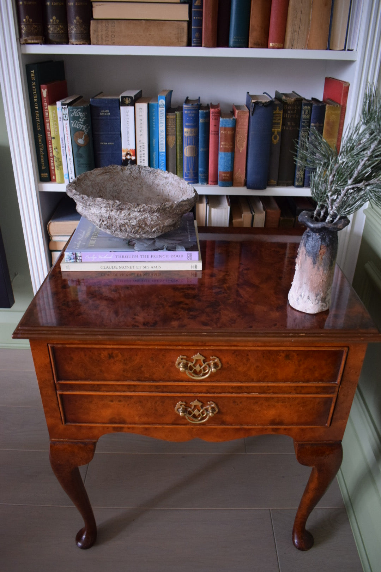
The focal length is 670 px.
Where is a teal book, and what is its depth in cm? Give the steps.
Location: (302, 141)
Opposite edges: (298, 186), (307, 100)
Span in the image = √((307 − 298)² + (186 − 100)²) = 86 px
Real span ≈ 19.1 cm
Depth = focal length × real span / span in the image = 670 × 19.1 / 86 = 148.8 cm
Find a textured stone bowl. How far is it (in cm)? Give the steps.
Location: (132, 200)
Opposite edges: (66, 192), (193, 204)
Span in the image = √((193 − 66)² + (204 − 192)²) = 128 px
Real span ≈ 25.7 cm
Depth = focal length × real span / span in the image = 670 × 25.7 / 128 = 134.5 cm
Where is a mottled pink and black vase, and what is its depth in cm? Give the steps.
Location: (314, 264)
Opposite edges: (307, 312), (322, 222)
Span in the image = √((322 − 307)² + (312 − 222)²) = 91 px
Real span ≈ 15.9 cm
Depth = focal length × real span / span in the image = 670 × 15.9 / 91 = 117.1 cm
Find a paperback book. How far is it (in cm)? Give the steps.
Location: (132, 248)
Opposite edges: (66, 248), (197, 243)
Span in the image = √((197 − 66)² + (248 − 243)²) = 131 px
Real span ≈ 25.9 cm
Depth = focal length × real span / span in the image = 670 × 25.9 / 131 = 132.5 cm
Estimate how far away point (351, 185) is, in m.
1.07
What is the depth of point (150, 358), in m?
1.19
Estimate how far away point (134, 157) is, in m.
1.52
